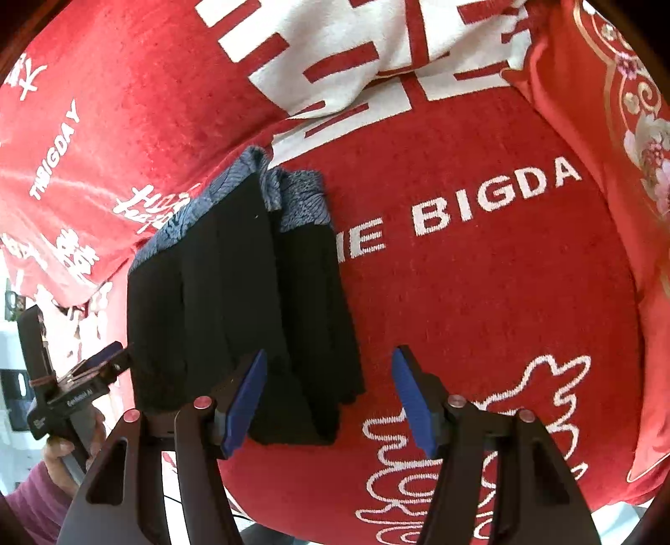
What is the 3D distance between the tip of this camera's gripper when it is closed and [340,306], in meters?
0.04

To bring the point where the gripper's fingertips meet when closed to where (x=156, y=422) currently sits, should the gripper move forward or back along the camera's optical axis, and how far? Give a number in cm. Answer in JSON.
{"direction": "back", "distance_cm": 6.6}

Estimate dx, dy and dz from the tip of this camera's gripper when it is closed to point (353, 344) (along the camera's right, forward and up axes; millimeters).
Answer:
(14, 26, 0)

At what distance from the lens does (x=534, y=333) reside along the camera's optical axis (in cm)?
11.8

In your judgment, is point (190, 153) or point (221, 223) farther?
point (190, 153)

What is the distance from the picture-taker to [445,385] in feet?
0.46

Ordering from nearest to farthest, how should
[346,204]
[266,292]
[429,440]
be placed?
[429,440] → [266,292] → [346,204]

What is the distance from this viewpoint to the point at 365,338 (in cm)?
17.0

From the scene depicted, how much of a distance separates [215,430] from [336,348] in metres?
0.09

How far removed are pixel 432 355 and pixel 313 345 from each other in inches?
2.92

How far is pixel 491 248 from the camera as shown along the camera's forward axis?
0.461ft

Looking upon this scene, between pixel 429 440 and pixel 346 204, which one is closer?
pixel 429 440

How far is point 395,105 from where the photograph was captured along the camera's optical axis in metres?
0.20

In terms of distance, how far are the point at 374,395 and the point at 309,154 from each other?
21.9 centimetres

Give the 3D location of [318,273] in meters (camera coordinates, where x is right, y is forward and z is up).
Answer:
(-0.007, 0.151, 0.007)

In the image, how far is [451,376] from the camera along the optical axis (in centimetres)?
13.9

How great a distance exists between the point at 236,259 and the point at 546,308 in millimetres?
194

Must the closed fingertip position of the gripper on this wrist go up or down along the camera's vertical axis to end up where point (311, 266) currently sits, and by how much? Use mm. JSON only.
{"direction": "up", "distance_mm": 47}

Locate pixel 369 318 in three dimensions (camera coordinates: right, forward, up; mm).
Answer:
(27, 171, -23)

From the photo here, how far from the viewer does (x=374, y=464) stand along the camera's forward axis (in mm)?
149

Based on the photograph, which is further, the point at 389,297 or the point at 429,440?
the point at 389,297

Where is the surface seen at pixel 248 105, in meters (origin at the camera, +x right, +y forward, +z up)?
(-0.080, 0.200, 0.177)

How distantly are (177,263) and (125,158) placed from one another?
0.20 m

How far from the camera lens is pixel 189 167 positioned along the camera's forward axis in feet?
0.86

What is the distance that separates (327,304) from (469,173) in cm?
13.8

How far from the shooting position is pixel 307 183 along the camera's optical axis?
17.3 centimetres

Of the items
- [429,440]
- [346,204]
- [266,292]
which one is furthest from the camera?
[346,204]
